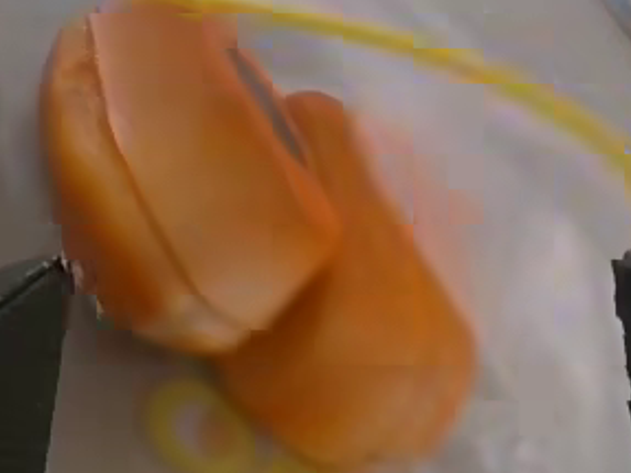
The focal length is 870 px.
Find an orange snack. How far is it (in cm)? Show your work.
Position in the image: (196, 221)
Endpoints: (92, 13), (250, 330)
Apparent size = √((250 − 92)² + (330 − 13)²) = 354 px
Physical size ≈ 6.4 cm
Depth = focal length × physical size / apparent size = 870 × 6.4 / 354 = 15.7 cm
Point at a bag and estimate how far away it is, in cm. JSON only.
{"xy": [152, 465], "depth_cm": 14.8}
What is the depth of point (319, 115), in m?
0.174
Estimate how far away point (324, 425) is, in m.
0.152
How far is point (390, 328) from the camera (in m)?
0.155
